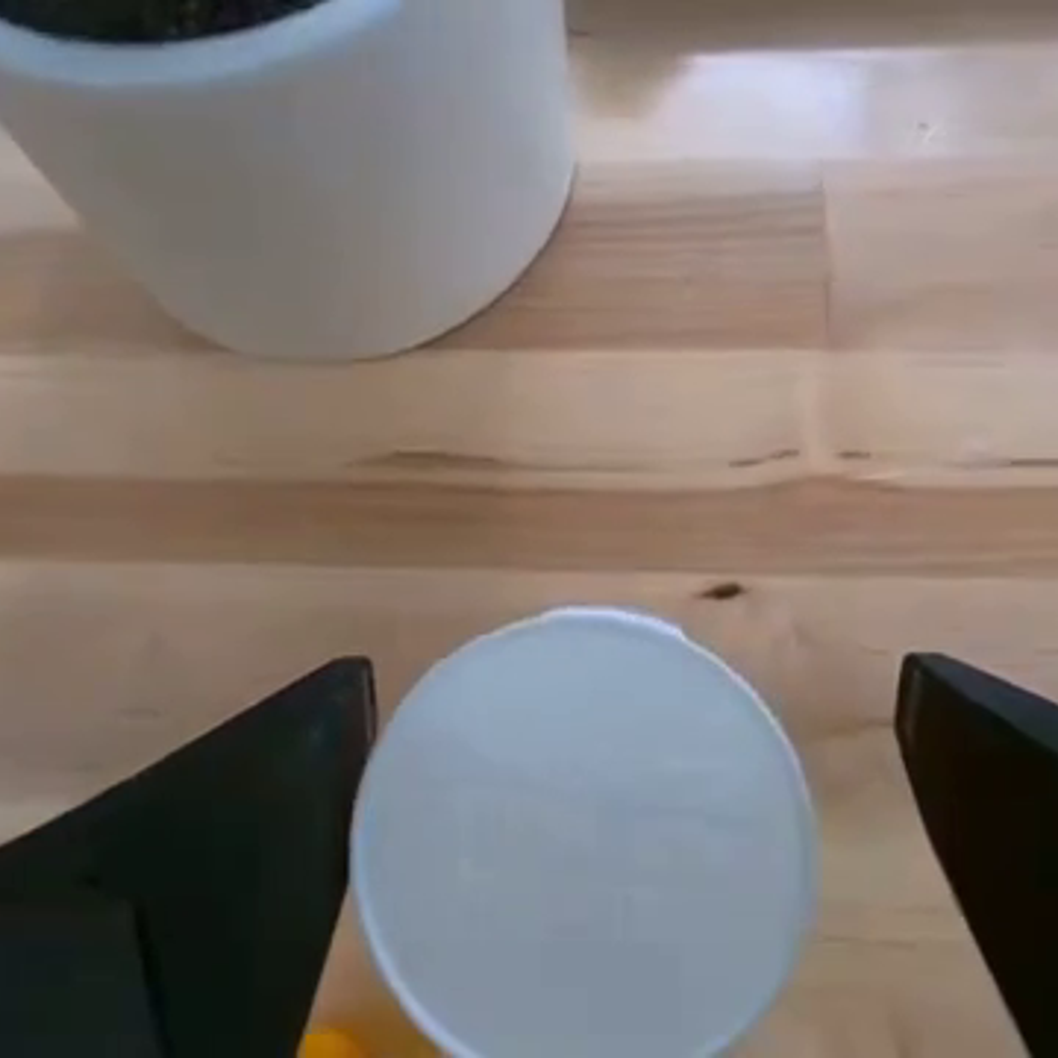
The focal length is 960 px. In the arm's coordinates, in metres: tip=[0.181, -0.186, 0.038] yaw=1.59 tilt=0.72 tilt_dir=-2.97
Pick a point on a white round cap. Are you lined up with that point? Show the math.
White round cap: pixel (583, 836)
Spot straight below the gripper: (659, 696)
Gap right in the picture ≈ -0.009 m
Gap up in the picture ≈ -0.015 m
Picture right, in the arm's axes = (cos(yaw), sin(yaw)) = (cos(1.59), sin(1.59)) = (-0.019, 1.000)
Picture up, in the arm's axes = (-sin(yaw), cos(yaw)) = (-1.000, -0.019)
Move = gap right × picture right + gap up × picture up = -0.009 × (-0.019, 1.000) + (-0.015) × (-1.000, -0.019) = (0.015, -0.009) m
New position = tip + move = (0.181, -0.186) + (0.015, -0.009) = (0.196, -0.195) m
Length of the move = √(0.015² + (-0.009)²) = 0.017 m
Lined up (within 0.02 m)? 0.017 < 0.02, so yes
